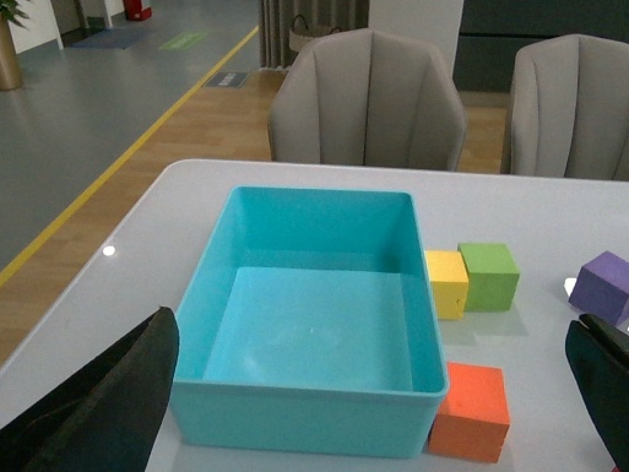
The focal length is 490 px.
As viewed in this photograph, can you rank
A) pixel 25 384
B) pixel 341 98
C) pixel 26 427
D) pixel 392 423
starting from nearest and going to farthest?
pixel 26 427, pixel 392 423, pixel 25 384, pixel 341 98

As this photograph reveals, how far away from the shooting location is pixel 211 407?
15.98 inches

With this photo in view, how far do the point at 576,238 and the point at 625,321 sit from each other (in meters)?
0.189

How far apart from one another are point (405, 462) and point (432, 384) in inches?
3.22

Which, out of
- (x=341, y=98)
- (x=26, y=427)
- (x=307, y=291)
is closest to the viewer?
(x=26, y=427)

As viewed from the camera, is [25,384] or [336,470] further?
[25,384]

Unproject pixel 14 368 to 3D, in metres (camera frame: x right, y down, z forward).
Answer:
(-0.323, 0.142, 0.531)

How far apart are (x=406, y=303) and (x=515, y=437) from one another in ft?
0.597

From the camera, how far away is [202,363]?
511 millimetres

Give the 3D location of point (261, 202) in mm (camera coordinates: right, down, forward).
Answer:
(-70, -44, 654)

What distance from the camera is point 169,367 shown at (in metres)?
0.098

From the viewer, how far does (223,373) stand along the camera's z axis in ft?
1.698

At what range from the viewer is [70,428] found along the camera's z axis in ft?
0.223

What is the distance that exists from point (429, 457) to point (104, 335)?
38.0 cm

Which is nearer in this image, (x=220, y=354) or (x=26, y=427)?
(x=26, y=427)

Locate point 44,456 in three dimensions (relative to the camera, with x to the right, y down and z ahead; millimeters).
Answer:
(-34, 28, 63)

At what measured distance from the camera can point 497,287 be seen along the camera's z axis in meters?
0.570

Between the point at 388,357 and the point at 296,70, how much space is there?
65.5 centimetres

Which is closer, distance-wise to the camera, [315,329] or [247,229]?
[315,329]

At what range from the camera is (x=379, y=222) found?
0.656m

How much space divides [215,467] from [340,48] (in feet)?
2.624

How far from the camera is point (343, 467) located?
1.427 feet

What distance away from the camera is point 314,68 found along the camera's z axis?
3.208 feet
